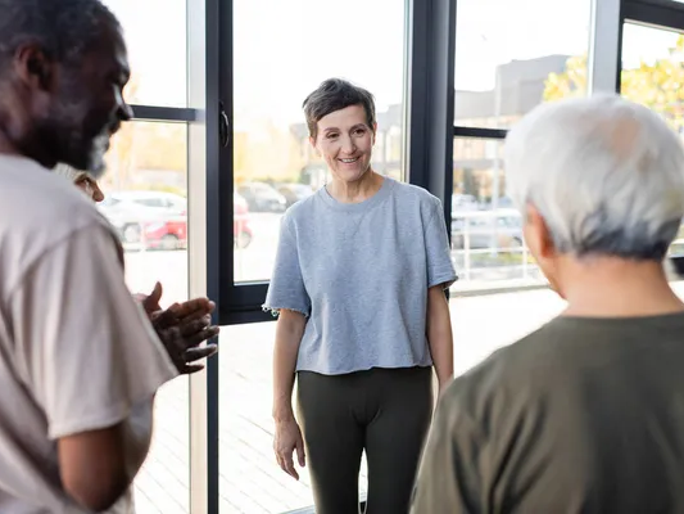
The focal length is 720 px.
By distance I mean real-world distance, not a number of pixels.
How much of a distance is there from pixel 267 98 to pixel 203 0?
0.38m

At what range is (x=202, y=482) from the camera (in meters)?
2.46

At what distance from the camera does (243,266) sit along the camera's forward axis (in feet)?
8.19

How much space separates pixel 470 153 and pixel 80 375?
2347mm

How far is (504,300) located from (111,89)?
8.21 feet

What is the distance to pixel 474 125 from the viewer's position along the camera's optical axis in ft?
9.59

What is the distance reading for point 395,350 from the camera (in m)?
1.82

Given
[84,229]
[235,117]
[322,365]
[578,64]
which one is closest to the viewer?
[84,229]

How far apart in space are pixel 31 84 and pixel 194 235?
1598 millimetres

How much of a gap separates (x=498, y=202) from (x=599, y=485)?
2274mm

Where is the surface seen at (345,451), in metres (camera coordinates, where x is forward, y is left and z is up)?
(1.87, -0.01, -0.50)

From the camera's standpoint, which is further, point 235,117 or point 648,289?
point 235,117

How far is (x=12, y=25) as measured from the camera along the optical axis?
806mm

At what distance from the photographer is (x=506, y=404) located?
803mm

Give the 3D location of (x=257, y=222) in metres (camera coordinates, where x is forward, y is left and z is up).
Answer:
(2.51, 0.29, 0.12)

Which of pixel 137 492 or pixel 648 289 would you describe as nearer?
pixel 648 289

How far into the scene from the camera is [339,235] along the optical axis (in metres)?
1.88

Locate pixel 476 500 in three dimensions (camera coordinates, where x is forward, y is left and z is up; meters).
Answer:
(0.84, -0.16, -0.28)

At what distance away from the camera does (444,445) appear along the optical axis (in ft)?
2.75

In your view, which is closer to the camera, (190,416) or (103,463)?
(103,463)

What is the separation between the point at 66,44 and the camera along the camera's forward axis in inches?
32.4

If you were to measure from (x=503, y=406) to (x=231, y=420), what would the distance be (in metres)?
1.89

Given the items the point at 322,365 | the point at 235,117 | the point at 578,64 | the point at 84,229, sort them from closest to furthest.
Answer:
the point at 84,229
the point at 322,365
the point at 235,117
the point at 578,64
